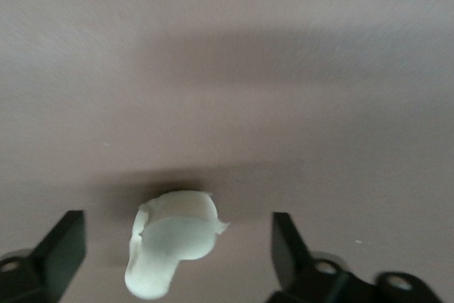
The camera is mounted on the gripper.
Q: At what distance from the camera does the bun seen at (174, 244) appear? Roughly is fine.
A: Close to 17 centimetres.
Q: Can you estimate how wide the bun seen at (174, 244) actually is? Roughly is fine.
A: Somewhere near 4 centimetres.
